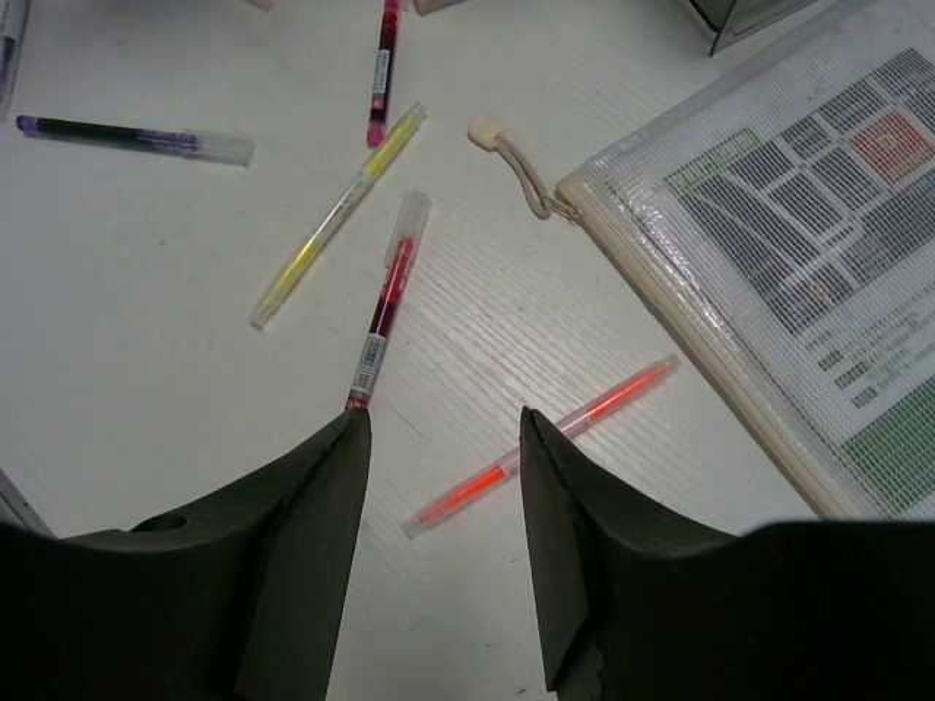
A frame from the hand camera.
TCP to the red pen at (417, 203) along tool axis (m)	0.177
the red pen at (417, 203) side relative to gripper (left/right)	left
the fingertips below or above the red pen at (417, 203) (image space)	below
